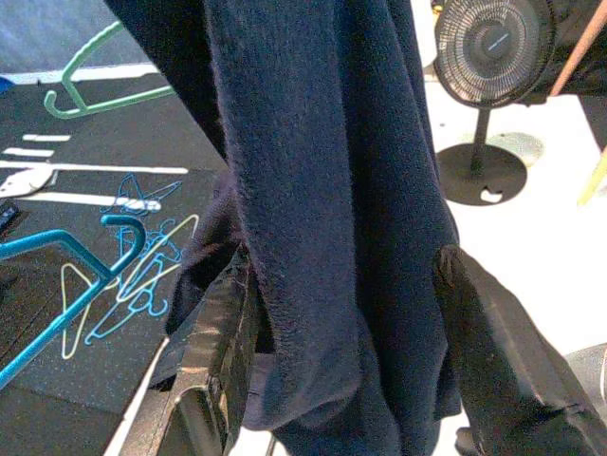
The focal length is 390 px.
### At what distance from the camera does the fan at (x=493, y=48) appear (metres)? Round it.
The distance between the lens and the fan at (x=493, y=48) is 0.99 m.

### what is distance of the surface at (x=292, y=180) to the camera
Report lengths in metres. Round it.
The z-distance from the camera to the surface at (x=292, y=180) is 0.08 m.

### Give me the range from the camera to the surface at (x=119, y=338). Report lengths in metres. Round it.
The depth of the surface at (x=119, y=338) is 1.04 m.

### Which is more close to camera, the surface at (x=559, y=280) or the surface at (x=259, y=192)?
Between the surface at (x=559, y=280) and the surface at (x=259, y=192), the one that comes first in depth is the surface at (x=259, y=192).

### How far into the scene is the surface at (x=511, y=407), counting from the camera (metres)? Round it.
Measured from the camera, the surface at (x=511, y=407) is 0.07 m away.

